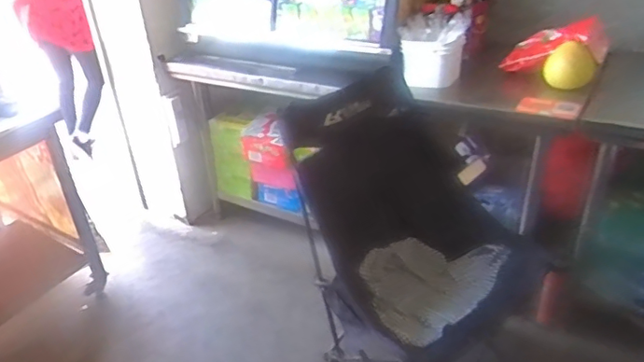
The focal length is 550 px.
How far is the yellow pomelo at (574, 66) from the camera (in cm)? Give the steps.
Edges: (542, 66), (599, 66)
Actual size ≈ 16.8 cm
Size in pixels = 599 − 542 = 57 px
Distance from the camera = focal length × actual size / size in pixels = 550 × 16.8 / 57 = 162.1 cm
